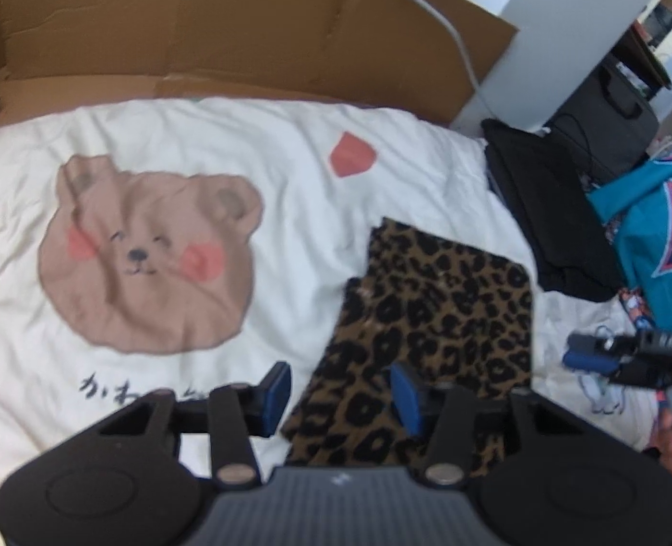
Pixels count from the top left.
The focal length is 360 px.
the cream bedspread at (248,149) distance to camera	344 mm
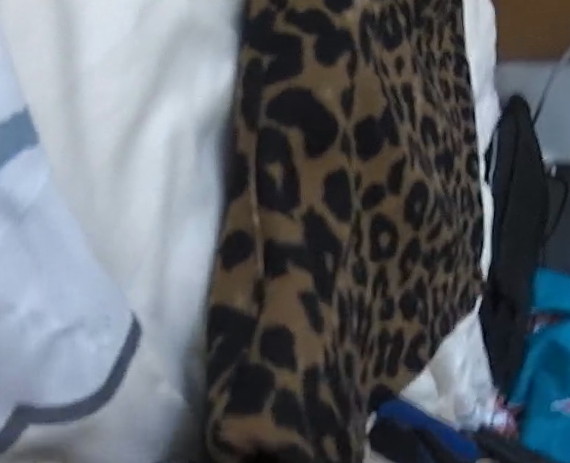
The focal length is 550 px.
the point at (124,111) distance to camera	124 mm
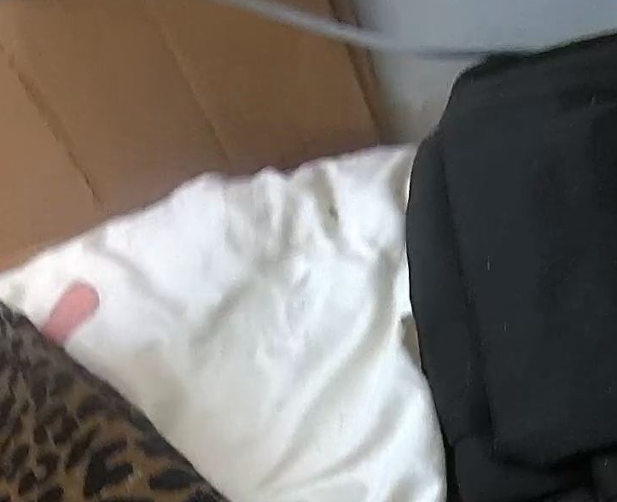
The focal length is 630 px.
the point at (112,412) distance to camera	256 mm
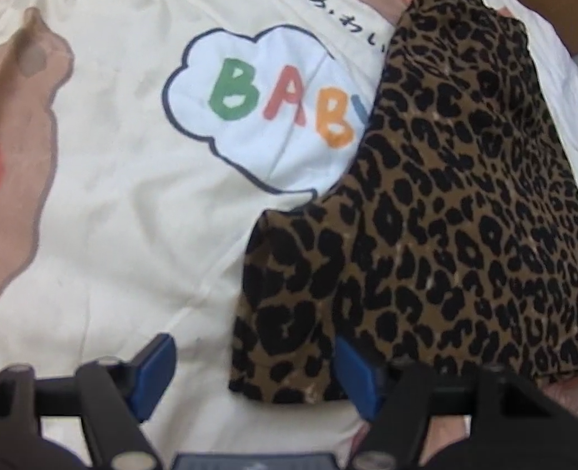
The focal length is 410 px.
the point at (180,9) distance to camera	228 mm
